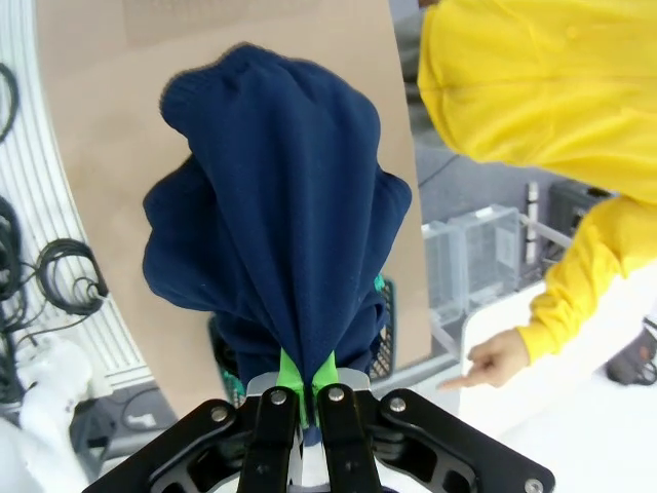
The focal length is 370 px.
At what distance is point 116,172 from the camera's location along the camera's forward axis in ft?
1.717

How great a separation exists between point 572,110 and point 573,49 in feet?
0.310

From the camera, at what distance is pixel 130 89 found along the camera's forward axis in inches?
19.12

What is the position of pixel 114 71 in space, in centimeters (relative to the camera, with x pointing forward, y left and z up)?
(46.6, 33.1, 28.6)

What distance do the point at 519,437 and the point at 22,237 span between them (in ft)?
6.784

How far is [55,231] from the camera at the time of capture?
63.6 cm

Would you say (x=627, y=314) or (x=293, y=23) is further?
(x=627, y=314)

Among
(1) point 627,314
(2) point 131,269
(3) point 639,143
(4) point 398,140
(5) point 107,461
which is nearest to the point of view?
(3) point 639,143

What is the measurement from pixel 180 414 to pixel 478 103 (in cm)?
85.3

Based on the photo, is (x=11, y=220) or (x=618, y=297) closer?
(x=11, y=220)

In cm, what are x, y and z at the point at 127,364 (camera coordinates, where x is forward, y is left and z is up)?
(78.6, 48.0, -26.1)

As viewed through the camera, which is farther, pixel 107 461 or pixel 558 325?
pixel 107 461

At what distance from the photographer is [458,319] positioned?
6.068 feet

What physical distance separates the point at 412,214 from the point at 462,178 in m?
1.185

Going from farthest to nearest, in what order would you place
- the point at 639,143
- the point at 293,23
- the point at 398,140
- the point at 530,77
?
the point at 398,140 > the point at 293,23 > the point at 530,77 > the point at 639,143

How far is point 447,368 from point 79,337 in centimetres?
195.5

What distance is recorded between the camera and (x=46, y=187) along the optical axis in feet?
1.967

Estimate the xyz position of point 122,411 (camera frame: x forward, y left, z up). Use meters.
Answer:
(1.647, 1.078, -0.819)

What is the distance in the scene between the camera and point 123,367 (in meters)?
0.787

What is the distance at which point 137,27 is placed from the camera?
0.451 meters

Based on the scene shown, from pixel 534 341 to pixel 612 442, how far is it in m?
1.541

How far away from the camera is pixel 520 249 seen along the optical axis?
1.956m

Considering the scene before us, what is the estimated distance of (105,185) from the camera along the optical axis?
0.524 metres
